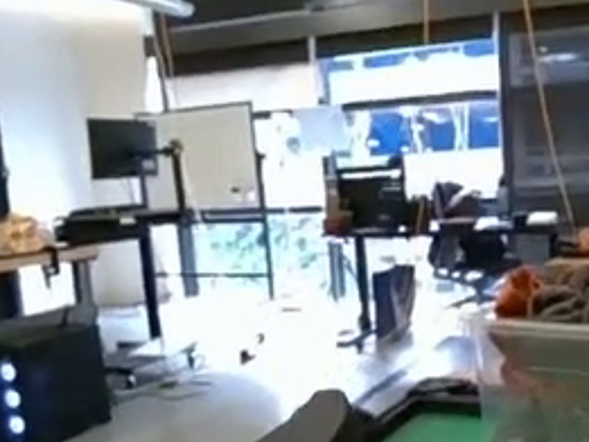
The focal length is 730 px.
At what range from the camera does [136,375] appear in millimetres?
4746

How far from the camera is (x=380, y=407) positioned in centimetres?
82.1

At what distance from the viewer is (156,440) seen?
11.963 ft

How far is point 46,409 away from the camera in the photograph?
12.175 ft

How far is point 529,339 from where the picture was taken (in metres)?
0.591

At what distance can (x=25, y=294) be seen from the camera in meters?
4.037
